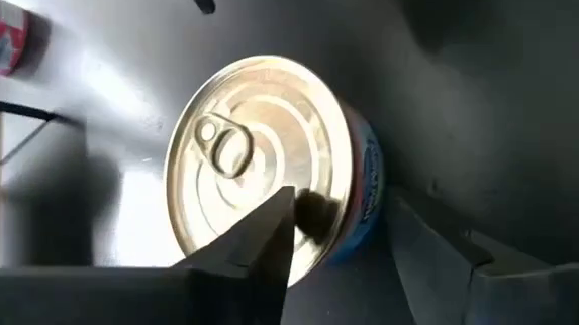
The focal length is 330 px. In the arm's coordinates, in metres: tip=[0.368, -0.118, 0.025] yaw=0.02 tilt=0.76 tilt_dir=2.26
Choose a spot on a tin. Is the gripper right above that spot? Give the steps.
Tin: at (268, 165)
Going straight down, the gripper lands at: (345, 204)
Error right in the image ≈ -0.021 m
Error up in the image ≈ 0.013 m
Image right, in the arm's axes = (cos(yaw), sin(yaw)) = (cos(0.02), sin(0.02)) = (1.000, 0.020)
Image up, in the arm's axes = (-sin(yaw), cos(yaw)) = (-0.020, 1.000)
Move = error right · image right + error up · image up = -0.021 · (1.000, 0.020) + 0.013 · (-0.020, 1.000) = (-0.021, 0.013) m
Goal = tip + move = (0.368, -0.118) + (-0.021, 0.013) = (0.347, -0.105) m
Length of the move = √((-0.021)² + 0.013²) = 0.025 m
Lined up (within 0.02 m)? 0.025 ≥ 0.02, so no
